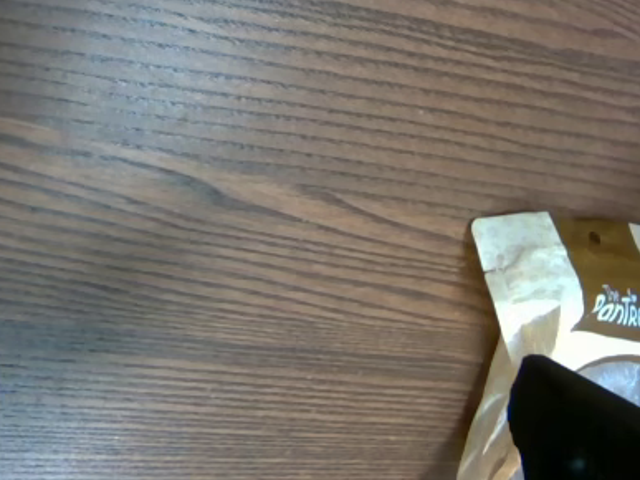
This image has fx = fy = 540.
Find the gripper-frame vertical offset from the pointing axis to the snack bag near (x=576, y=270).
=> down by 7.7cm
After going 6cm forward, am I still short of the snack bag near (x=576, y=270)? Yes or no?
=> yes
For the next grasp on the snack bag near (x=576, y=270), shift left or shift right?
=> right
